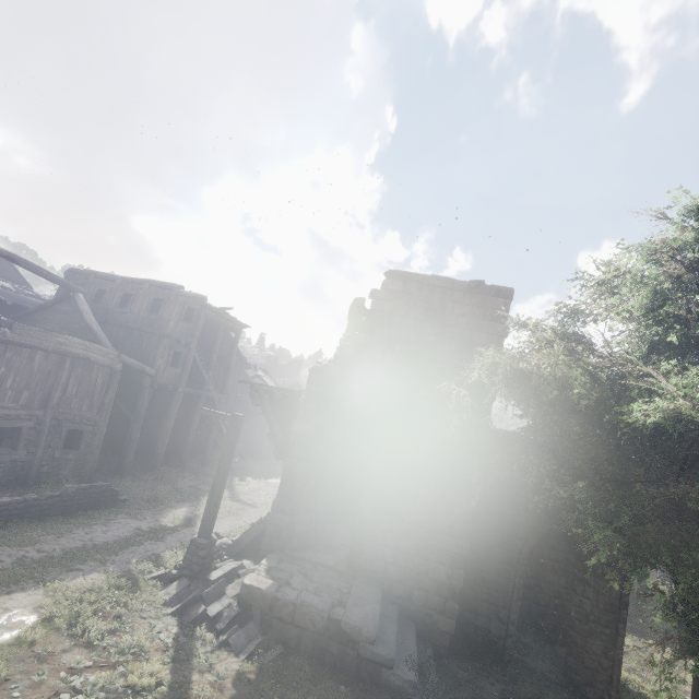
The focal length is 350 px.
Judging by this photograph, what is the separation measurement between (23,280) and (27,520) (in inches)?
1059

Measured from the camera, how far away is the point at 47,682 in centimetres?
569

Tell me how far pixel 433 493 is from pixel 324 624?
4435 mm

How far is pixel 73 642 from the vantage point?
21.5ft

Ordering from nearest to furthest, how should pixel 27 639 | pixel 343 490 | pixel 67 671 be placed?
pixel 67 671, pixel 27 639, pixel 343 490

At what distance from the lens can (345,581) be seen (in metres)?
10.0

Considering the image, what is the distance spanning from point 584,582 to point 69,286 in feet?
82.7

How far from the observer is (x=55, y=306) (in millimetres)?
18734

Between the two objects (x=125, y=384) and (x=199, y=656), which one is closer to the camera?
(x=199, y=656)

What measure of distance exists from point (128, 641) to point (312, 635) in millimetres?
3875

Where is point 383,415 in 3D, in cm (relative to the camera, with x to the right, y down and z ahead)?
(111, 212, 1123)

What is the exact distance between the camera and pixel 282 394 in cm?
1217

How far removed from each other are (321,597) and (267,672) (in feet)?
6.63

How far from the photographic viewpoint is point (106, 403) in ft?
53.9

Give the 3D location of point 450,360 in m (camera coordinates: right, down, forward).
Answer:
(3.25, 0.37, 11.25)

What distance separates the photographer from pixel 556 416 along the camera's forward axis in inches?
229

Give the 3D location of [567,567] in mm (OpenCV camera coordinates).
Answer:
(8314, 8314, 13336)

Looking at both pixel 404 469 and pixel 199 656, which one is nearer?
pixel 199 656

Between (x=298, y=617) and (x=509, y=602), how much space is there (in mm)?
6681

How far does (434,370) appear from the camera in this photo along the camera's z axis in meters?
11.3

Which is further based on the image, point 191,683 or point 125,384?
point 125,384

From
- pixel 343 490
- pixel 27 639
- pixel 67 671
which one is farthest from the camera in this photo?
pixel 343 490

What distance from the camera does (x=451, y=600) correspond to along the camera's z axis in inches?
392
